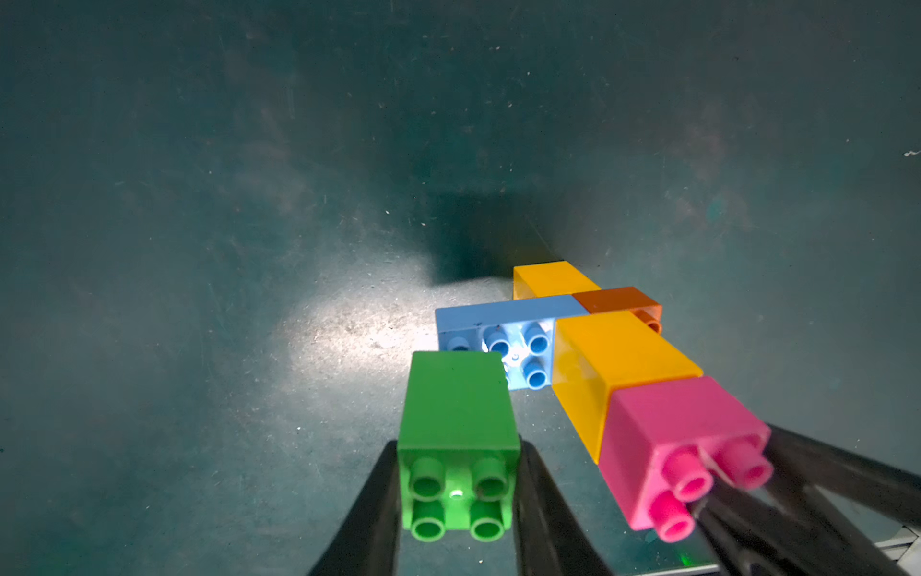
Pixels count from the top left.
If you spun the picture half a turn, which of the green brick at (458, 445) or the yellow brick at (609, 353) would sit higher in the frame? the green brick
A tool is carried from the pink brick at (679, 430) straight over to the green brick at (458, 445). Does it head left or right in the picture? left
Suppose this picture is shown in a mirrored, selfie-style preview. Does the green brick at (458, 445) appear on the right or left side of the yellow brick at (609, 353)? right
